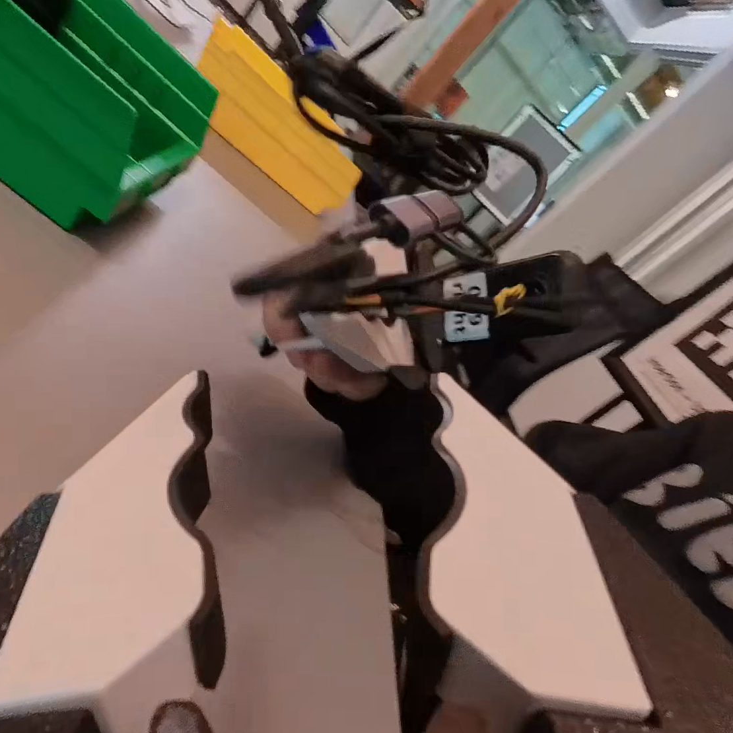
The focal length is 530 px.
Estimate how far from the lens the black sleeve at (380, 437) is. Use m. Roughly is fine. 0.43
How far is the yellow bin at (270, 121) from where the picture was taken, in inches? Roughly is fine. 32
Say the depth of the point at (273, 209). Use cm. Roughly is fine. 77
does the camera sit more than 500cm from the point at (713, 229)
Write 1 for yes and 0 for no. 0
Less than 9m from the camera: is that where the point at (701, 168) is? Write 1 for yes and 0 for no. 1
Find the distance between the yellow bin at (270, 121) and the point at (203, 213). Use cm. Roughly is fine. 32
